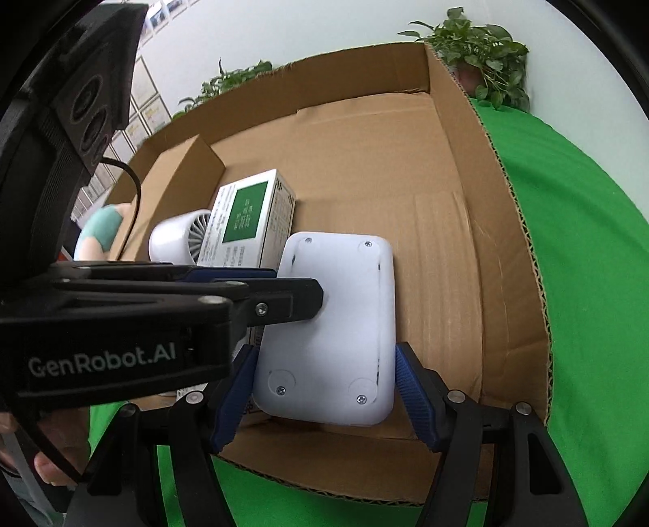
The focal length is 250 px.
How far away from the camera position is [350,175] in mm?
199

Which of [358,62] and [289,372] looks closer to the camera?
[289,372]

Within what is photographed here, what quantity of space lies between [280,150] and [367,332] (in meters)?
0.22

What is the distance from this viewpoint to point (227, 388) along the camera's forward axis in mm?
79

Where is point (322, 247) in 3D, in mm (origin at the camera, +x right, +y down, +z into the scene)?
(-3, -16, 142)

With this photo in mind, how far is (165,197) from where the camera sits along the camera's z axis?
0.20m

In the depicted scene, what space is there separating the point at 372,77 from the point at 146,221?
11.48 inches

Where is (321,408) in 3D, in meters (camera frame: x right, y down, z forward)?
(-0.003, 0.060, 0.102)

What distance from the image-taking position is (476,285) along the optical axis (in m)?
0.14

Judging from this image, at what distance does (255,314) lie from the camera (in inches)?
3.45

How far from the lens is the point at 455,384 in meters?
0.12

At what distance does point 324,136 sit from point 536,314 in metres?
0.24

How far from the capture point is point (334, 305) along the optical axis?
124mm

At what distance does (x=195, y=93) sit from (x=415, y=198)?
4.164 feet

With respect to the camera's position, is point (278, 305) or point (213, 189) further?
point (213, 189)

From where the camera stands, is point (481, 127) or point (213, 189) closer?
point (481, 127)

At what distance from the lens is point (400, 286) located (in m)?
0.16
